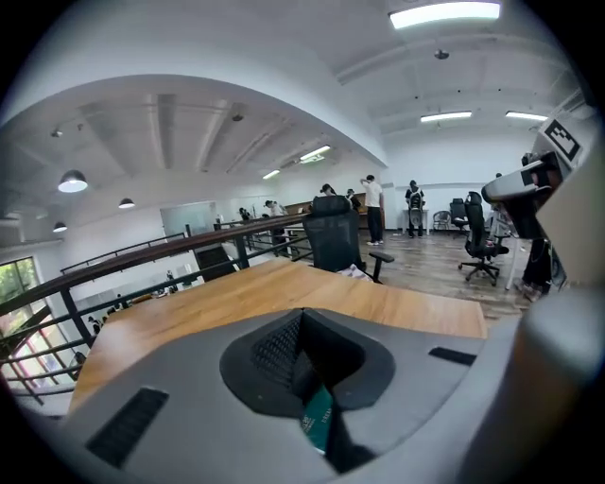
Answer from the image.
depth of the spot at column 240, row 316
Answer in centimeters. Roughly 39.8cm.
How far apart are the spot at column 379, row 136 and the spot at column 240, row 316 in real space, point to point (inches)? Roughly 196.3in.
